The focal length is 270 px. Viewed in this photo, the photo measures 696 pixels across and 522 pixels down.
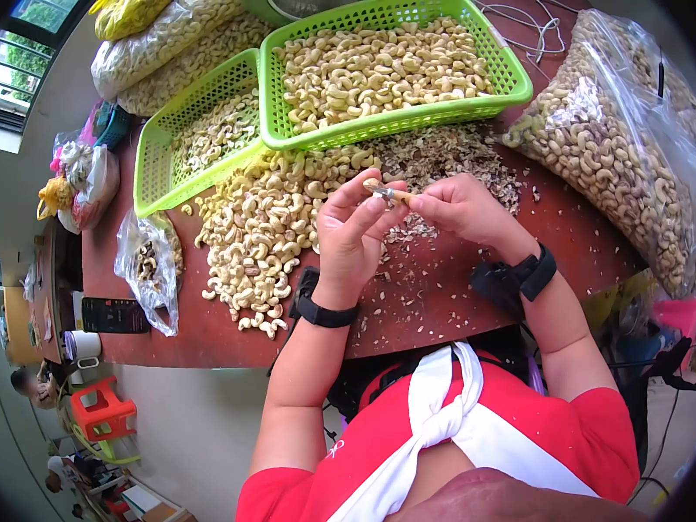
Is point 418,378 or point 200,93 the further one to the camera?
point 200,93

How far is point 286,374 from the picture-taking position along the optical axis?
0.30m

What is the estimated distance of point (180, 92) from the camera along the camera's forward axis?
373mm

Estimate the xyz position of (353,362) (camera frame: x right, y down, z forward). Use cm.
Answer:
(1.0, 16.4, 41.0)

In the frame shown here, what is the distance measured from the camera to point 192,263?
0.42 metres

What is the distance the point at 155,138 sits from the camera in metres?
0.42

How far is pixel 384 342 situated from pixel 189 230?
1.278 ft

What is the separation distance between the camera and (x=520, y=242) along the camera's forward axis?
216 millimetres

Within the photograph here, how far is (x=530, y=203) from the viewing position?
29.1 cm

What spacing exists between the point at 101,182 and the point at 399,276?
2.415 feet

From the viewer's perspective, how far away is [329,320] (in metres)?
0.28

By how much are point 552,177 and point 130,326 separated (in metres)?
0.79

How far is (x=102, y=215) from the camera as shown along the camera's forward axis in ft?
1.74

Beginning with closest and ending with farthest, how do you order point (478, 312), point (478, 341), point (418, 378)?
point (418, 378) < point (478, 312) < point (478, 341)

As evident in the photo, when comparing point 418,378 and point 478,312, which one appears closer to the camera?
point 418,378

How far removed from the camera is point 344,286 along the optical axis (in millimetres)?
269

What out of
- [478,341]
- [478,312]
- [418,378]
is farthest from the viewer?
[478,341]

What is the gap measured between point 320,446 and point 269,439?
0.189ft

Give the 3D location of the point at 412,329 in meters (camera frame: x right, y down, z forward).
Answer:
(0.082, 0.087, 0.327)

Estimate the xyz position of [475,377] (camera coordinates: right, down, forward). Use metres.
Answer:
(0.121, 0.109, 0.215)

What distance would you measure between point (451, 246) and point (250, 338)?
12.49 inches

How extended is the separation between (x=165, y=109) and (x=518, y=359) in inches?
32.12
